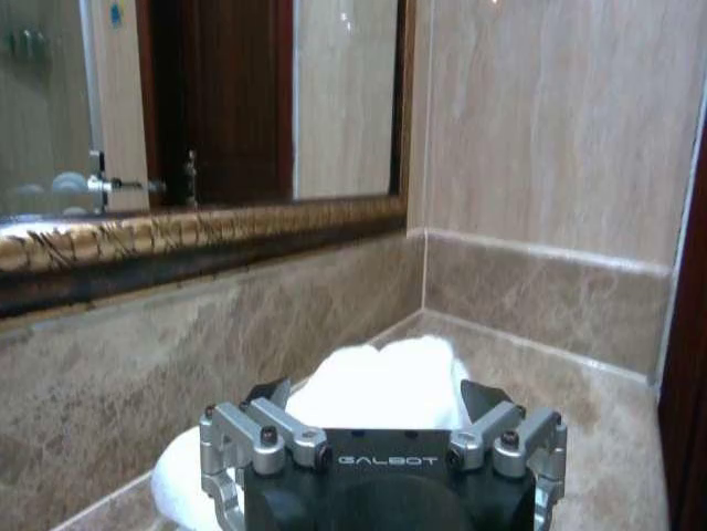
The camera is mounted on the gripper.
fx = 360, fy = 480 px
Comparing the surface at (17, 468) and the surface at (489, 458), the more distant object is the surface at (17, 468).
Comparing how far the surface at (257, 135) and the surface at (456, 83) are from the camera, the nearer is the surface at (456, 83).
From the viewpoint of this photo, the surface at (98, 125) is 1.478 metres away.
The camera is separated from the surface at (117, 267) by 0.278 metres.
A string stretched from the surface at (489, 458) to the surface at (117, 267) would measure 0.285 metres.
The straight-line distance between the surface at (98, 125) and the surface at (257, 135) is 0.898 metres.
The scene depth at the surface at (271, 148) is 1.006 metres.
